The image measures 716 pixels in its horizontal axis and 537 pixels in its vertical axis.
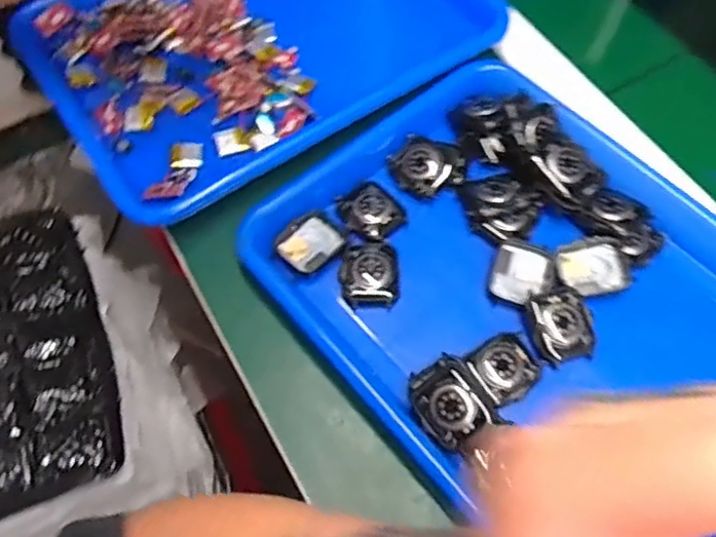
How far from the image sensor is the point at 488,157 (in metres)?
0.46

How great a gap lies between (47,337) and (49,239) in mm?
108

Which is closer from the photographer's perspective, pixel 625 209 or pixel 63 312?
pixel 625 209

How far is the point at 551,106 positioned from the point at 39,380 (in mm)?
429

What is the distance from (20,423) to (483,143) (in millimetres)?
394

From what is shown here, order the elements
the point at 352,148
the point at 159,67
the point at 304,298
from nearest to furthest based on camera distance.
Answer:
the point at 304,298 < the point at 352,148 < the point at 159,67

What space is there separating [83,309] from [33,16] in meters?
0.24

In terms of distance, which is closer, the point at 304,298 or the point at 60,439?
the point at 304,298

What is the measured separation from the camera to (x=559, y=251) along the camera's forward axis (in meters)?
0.42

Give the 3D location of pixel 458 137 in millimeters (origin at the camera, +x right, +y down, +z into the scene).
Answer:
(75, -98, 468)

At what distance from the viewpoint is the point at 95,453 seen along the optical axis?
46.5cm

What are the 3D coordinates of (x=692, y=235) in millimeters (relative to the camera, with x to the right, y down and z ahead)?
(216, -22, 406)

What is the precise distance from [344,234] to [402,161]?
6.9 cm

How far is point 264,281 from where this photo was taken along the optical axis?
1.334 feet

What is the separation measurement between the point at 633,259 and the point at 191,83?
346mm

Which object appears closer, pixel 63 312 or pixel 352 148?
pixel 352 148

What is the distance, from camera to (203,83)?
1.607 ft

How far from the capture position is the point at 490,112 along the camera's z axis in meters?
0.45

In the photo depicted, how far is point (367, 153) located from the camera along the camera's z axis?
0.45m

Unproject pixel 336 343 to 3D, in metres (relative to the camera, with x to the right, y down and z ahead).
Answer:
(-0.013, 0.045, 0.390)

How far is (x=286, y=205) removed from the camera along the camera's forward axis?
42.9 centimetres

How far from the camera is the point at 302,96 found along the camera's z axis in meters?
0.48

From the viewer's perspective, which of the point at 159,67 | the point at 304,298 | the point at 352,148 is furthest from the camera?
the point at 159,67
